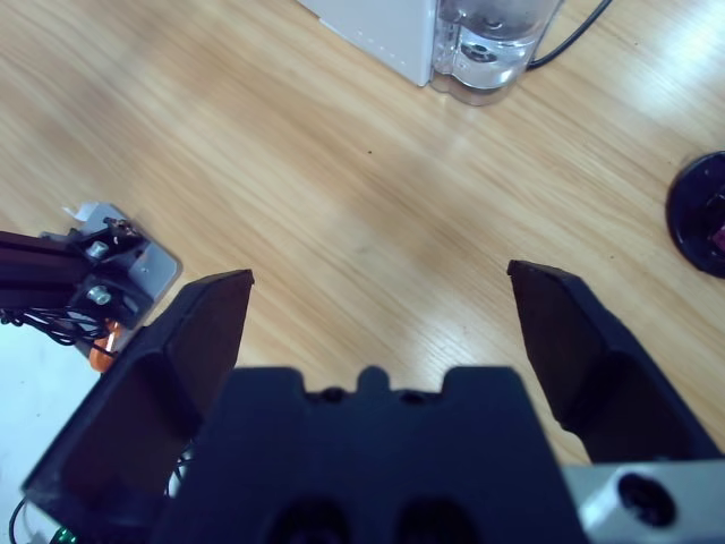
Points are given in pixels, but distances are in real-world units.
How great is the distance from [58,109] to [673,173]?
0.61 metres

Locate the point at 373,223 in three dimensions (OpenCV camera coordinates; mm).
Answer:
(1, -59, 311)

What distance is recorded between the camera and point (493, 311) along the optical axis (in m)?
0.30

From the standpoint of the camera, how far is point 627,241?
28.7 centimetres

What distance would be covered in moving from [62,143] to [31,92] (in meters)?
0.08

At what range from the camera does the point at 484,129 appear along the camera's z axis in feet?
1.00

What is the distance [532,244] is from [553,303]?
0.23 m

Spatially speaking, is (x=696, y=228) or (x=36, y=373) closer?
(x=696, y=228)

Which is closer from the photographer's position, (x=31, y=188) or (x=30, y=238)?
(x=30, y=238)

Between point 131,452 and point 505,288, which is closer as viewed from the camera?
point 131,452

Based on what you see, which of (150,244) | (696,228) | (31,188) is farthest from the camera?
(31,188)

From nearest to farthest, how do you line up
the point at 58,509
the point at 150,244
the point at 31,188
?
the point at 58,509, the point at 150,244, the point at 31,188

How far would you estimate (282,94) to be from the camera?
0.33 meters

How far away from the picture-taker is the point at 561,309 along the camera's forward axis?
8.9 centimetres

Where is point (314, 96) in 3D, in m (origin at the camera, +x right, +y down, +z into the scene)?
(-0.055, -0.184, 0.322)

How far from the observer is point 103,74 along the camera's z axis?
34.7cm

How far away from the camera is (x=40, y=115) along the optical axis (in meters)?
0.35

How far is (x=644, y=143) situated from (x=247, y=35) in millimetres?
386

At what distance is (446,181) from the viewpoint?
0.31 meters

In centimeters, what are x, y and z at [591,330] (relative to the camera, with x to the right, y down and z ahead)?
(5.0, 1.0, 7.7)

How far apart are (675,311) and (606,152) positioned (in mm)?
148

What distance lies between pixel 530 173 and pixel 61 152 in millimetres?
475

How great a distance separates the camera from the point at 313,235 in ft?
1.04
